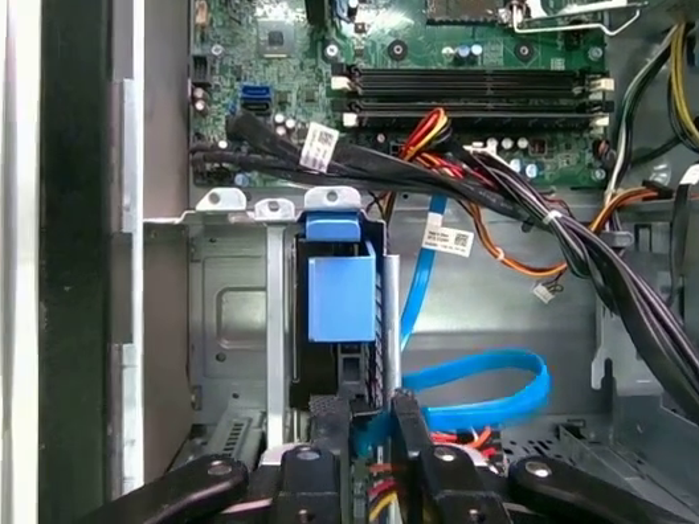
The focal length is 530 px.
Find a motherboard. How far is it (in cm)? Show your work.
Location: (354, 8)
Opposite edges: (192, 38), (603, 38)
Size in pixels = 603 - 192 = 411 px
Real size ~ 24.2 cm
Depth = focal length * real size / size in pixels = 530 * 24.2 / 411 = 31.2 cm
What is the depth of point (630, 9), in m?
0.290
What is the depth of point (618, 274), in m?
0.224
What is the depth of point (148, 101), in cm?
23.1
